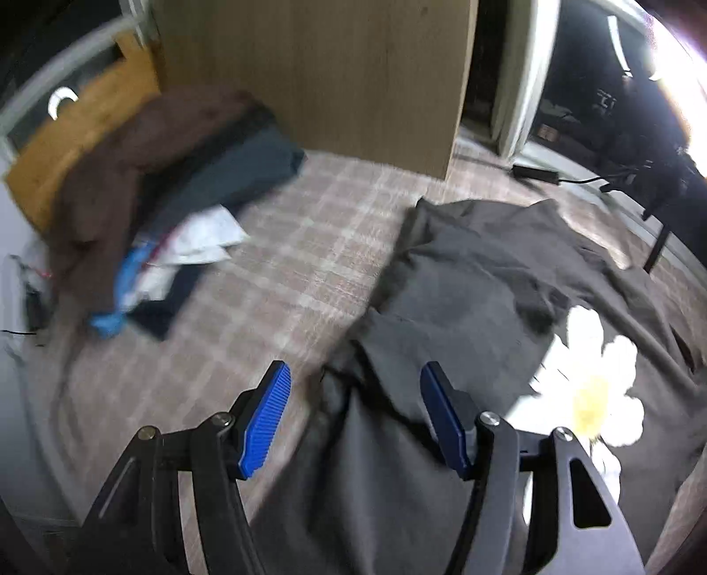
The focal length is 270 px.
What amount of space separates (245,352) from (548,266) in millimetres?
294

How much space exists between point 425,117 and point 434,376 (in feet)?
0.814

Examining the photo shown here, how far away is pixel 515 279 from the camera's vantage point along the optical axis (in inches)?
8.07

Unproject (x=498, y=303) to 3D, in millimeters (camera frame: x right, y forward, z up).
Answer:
(119, 198, -6)

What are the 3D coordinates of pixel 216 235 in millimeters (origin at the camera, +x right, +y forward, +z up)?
(-128, 230, 57)

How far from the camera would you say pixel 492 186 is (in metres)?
0.278

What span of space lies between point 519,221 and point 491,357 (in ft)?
0.500

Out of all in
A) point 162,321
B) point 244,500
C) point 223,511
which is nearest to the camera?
point 223,511

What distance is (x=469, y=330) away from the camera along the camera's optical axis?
189mm

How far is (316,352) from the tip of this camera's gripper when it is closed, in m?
0.082

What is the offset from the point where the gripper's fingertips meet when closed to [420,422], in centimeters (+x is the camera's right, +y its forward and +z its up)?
(4.4, 3.4, -4.7)

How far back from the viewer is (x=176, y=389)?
0.635 ft

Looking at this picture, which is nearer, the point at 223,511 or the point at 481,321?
the point at 223,511

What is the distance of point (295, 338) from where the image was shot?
8.34 inches

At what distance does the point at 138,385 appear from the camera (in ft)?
0.627

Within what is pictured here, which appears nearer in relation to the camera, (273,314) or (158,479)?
(158,479)

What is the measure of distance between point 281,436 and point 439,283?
167 mm

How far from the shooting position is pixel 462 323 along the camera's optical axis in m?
0.190

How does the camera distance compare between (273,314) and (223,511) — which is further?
(273,314)

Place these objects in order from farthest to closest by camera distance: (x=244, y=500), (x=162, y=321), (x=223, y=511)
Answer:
1. (x=162, y=321)
2. (x=244, y=500)
3. (x=223, y=511)

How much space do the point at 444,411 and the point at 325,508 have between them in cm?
13.5

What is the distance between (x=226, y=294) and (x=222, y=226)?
0.066 m

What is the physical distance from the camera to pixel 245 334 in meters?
0.215

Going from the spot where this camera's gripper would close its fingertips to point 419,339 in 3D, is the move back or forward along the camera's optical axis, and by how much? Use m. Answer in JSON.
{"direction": "forward", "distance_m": 0.051}

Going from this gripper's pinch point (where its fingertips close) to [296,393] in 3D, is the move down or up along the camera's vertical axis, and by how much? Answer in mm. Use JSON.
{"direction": "down", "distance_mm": 38}

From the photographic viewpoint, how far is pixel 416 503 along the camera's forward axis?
148 mm

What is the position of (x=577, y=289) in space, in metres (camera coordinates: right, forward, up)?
(0.232, 0.209, 0.006)
